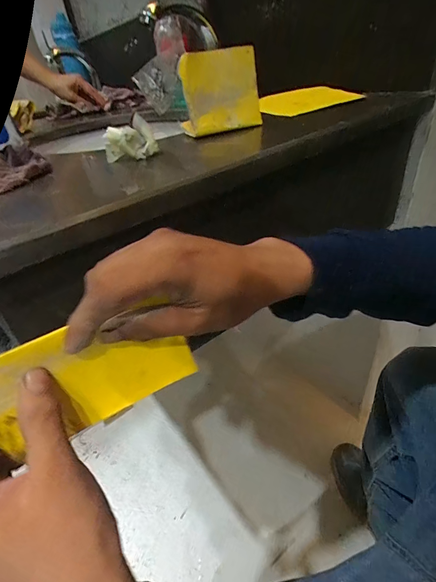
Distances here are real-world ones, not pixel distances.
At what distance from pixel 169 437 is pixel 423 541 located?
0.68 meters

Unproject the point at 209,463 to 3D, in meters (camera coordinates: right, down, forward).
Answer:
(-0.022, 0.463, 0.844)

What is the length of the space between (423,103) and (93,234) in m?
0.48

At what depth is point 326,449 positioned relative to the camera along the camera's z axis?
2.810 feet

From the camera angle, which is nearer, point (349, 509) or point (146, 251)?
point (146, 251)

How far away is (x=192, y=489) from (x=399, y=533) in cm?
54.9

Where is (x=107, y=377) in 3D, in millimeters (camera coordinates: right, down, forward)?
(-78, 61, 221)

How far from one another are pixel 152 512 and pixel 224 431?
0.26 metres

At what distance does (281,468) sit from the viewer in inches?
32.06

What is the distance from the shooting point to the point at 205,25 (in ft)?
1.79

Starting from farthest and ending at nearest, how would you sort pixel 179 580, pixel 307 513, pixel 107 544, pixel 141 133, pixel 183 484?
pixel 183 484
pixel 307 513
pixel 179 580
pixel 141 133
pixel 107 544

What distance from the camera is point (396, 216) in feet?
1.84

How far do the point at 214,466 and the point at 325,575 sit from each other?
1.466 feet

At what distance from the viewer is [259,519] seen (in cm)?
74.5

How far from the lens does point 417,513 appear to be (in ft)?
1.29

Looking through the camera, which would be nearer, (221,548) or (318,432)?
(221,548)

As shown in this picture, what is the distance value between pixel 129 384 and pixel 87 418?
0.117 feet

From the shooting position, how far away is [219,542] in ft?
2.33

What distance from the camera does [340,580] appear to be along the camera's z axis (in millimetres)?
402

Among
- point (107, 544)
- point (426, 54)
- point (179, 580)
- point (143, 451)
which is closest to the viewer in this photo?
point (107, 544)

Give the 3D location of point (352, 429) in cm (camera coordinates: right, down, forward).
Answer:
(36.8, 38.1, 86.0)

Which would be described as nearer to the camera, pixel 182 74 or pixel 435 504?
pixel 182 74

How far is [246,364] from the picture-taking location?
42.94 inches
